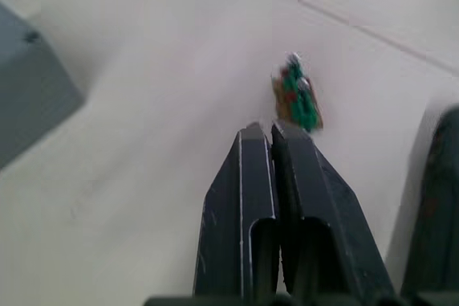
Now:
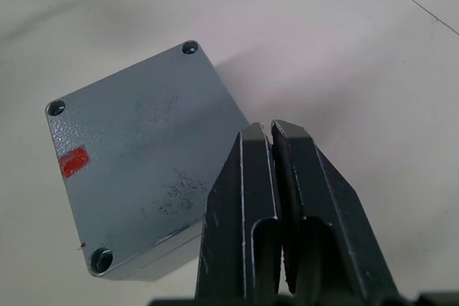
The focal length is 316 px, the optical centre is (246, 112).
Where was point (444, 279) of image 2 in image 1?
[217, 101]
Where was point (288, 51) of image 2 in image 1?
[95, 2]
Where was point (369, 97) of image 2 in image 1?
[160, 16]
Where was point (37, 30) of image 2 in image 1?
out of view
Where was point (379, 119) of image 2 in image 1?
[168, 27]
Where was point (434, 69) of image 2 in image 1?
out of view
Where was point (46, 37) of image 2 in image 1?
out of view
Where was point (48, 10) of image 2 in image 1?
out of view
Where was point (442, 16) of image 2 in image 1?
out of view
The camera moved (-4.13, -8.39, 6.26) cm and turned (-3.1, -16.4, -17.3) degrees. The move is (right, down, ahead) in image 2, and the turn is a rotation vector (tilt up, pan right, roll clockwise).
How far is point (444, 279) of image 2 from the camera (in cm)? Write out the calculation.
In image 1: (217, 101)
Lens distortion: small
Without the rotation = (217, 101) rotated by (3.1, 16.4, 17.3) degrees = (314, 89)
Parallax in y = 89 - 279 = -190 px
Pixels from centre = 89 - 112 = -23 px
Depth = (focal length * move down - pixels from centre * move ahead) / parallax = (316 * (-8.39) - (-23) * 6.26) / (-190) = (-2651.24 - (-143.98)) / (-190) = -2507.26 / (-190) = 13.2 cm
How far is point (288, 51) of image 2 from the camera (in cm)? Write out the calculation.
In image 1: (95, 2)
Lens distortion: small
Without the rotation = (95, 2) rotated by (3.1, 16.4, 17.3) degrees = (230, -34)
Parallax in y = -34 - 51 = -85 px
Pixels from centre = -34 - 112 = -146 px
Depth = (focal length * move down - pixels from centre * move ahead) / parallax = (316 * (-8.39) - (-146) * 6.26) / (-85) = (-2651.24 - (-913.96)) / (-85) = -1737.28 / (-85) = 20.4 cm
